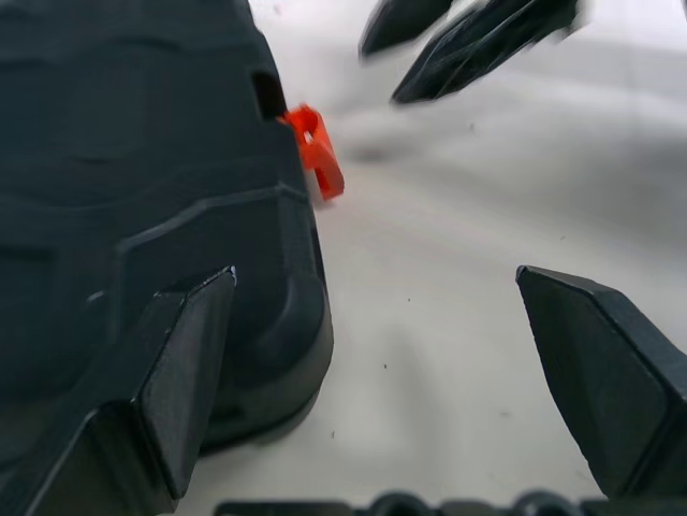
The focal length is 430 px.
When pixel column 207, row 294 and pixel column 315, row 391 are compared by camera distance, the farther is pixel column 315, row 391.
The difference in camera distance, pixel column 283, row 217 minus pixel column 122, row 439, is 78 mm.
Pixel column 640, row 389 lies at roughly 63 mm from the camera.
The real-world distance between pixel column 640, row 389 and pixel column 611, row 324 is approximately 11 mm.
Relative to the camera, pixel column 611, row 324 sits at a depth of 70 mm.
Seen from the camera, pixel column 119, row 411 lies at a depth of 58 mm.
